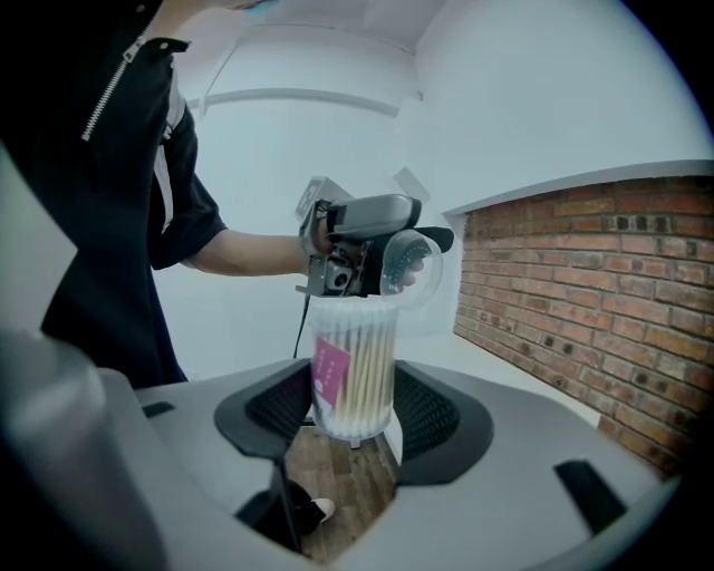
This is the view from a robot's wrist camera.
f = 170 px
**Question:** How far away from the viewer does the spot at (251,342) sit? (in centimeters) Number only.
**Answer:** 79.5

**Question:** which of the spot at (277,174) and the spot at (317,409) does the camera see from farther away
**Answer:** spot at (277,174)

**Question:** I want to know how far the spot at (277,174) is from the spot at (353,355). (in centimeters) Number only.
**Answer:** 100.5

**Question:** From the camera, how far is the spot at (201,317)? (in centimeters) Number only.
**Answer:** 73.1

